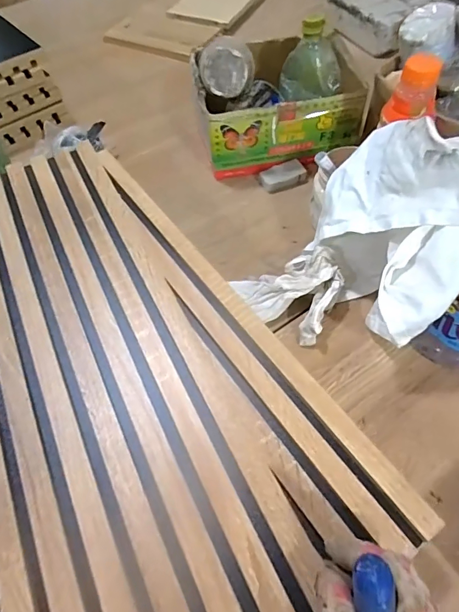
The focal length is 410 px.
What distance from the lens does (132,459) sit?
1.063 ft

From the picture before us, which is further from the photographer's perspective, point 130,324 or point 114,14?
point 114,14

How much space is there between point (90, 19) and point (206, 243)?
73.0cm

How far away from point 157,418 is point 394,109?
45.2 centimetres

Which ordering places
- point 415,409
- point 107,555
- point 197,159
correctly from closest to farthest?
point 107,555 → point 415,409 → point 197,159

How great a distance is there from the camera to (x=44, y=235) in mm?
460

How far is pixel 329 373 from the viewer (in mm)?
470

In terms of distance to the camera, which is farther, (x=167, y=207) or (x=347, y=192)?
(x=167, y=207)

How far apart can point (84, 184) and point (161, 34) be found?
59.6cm

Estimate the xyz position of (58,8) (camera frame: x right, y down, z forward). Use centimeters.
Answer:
(-41.2, -71.7, 99.1)

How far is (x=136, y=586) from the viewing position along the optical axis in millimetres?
281

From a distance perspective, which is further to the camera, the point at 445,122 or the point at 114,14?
the point at 114,14

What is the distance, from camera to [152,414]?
342mm

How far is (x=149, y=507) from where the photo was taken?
0.305 m

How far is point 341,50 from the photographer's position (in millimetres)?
648

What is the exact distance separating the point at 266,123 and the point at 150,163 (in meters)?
0.212

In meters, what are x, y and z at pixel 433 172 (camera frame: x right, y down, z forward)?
(0.199, -0.130, 0.401)

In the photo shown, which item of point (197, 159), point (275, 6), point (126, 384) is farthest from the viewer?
point (275, 6)

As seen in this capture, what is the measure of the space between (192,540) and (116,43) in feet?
3.207

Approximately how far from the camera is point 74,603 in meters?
0.274

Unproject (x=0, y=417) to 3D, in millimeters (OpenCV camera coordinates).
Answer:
(-192, 94, 346)

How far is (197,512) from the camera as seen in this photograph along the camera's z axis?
0.990ft

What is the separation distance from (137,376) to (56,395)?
2.81 inches
